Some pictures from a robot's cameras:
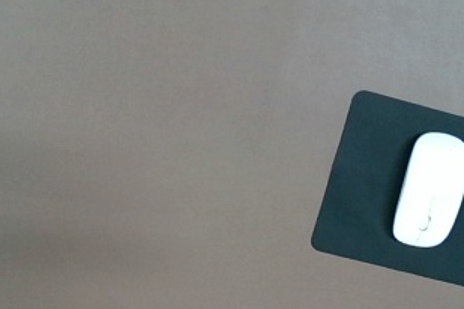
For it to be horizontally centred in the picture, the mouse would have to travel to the left.
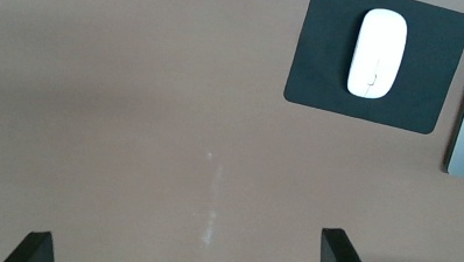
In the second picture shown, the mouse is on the right.
